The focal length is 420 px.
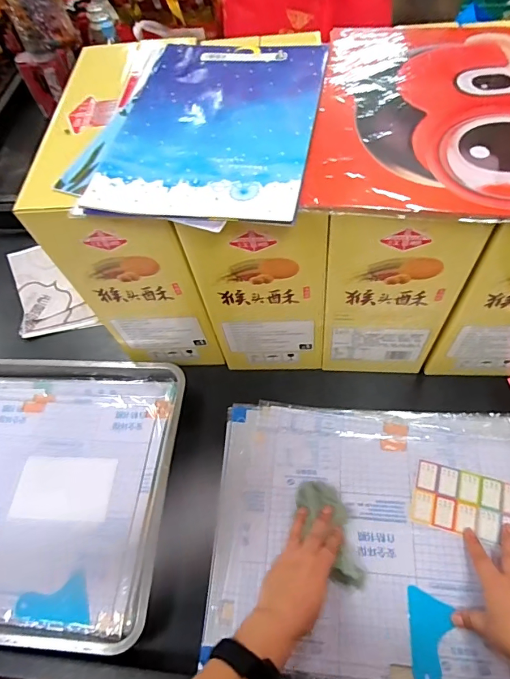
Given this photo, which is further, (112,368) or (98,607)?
(112,368)

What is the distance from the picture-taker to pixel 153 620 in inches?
21.09

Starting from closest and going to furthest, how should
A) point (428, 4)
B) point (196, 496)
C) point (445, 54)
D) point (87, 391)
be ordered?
point (445, 54) → point (196, 496) → point (87, 391) → point (428, 4)

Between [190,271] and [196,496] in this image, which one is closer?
[190,271]

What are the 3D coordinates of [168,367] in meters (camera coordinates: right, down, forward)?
(-0.143, 0.047, 0.712)

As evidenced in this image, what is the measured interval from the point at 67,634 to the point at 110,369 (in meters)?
0.379

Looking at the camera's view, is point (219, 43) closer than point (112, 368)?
Yes

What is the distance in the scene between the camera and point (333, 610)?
1.742 ft

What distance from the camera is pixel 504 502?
57.0 cm

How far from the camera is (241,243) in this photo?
18.34 inches

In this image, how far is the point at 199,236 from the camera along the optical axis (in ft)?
1.522

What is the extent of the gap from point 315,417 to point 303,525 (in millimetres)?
164

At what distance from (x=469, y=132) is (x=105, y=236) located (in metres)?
0.397

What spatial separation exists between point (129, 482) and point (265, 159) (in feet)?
1.555

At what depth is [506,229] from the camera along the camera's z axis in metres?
0.412

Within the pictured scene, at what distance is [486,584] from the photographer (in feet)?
1.609

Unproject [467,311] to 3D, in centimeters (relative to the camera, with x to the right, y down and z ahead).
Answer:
(27.1, -3.5, 53.5)

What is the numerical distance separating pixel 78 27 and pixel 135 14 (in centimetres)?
24.7

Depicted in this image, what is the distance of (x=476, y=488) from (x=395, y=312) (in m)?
0.278

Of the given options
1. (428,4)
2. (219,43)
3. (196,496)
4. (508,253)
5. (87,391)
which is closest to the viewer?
(508,253)

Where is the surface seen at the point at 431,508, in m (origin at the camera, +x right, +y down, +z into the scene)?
(0.245, 0.236, 0.579)

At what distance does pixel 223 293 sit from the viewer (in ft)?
1.792

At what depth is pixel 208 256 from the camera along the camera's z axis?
0.488 meters
